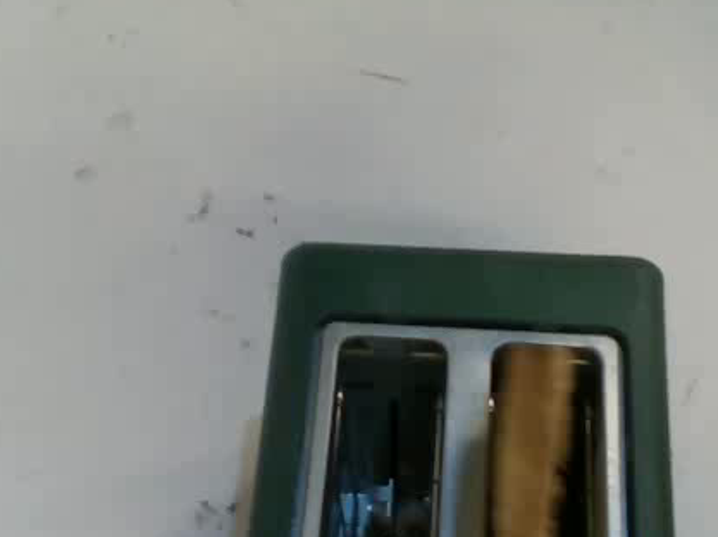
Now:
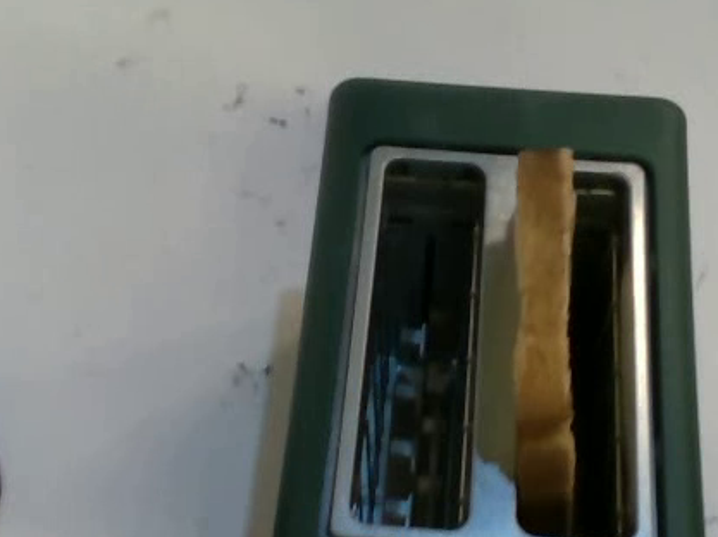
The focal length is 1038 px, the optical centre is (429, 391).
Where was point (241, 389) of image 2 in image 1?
[204, 531]
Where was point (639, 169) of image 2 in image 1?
[613, 343]
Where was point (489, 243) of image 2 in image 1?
[455, 430]
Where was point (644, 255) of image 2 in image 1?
[619, 440]
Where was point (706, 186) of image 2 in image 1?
[693, 292]
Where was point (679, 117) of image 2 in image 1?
[655, 279]
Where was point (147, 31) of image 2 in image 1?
[106, 137]
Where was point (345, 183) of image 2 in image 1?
[297, 362]
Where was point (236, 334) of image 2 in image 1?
[200, 468]
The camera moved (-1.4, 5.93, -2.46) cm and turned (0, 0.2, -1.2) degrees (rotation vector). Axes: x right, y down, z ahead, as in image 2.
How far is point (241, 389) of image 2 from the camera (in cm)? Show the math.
Match in image 1: (204, 531)
Lens distortion: small
Without the rotation = (204, 531) rotated by (0, -0.2, 1.2) degrees = (197, 526)
Parallax in y = 526 - 389 = 137 px
Pixels from centre = 526 - 391 = 135 px
Depth = (focal length · move down - pixels from centre · move ahead) / parallax = (1038 · 5.93 - 135 · (-2.46)) / 137 = (6155.34 - (-332.1)) / 137 = 6487.44 / 137 = 47.4 cm
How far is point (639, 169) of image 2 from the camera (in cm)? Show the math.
Match in image 1: (613, 343)
Lens distortion: small
Without the rotation = (613, 343) rotated by (0, -0.2, 1.2) degrees = (610, 347)
Parallax in y = 347 - 169 = 178 px
Pixels from centre = 347 - 391 = -44 px
Depth = (focal length · move down - pixels from centre · move ahead) / parallax = (1038 · 5.93 - (-44) · (-2.46)) / 178 = (6155.34 - 108.24) / 178 = 6047.1 / 178 = 34.0 cm
